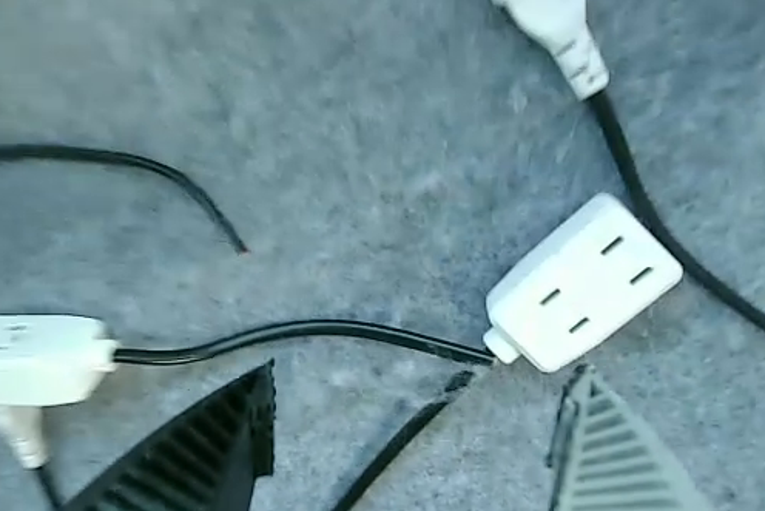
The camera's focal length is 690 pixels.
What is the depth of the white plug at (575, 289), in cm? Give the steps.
Real span ≈ 5.8 cm
Edge pixels: (498, 356), (646, 230)
Span in pixels = √((646 − 498)² + (356 − 230)²) = 194 px
Distance from the camera = focal length × real span / span in pixels = 690 × 5.8 / 194 = 20.6 cm
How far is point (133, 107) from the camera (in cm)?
23.4
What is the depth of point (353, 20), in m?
0.220
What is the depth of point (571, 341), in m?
0.214
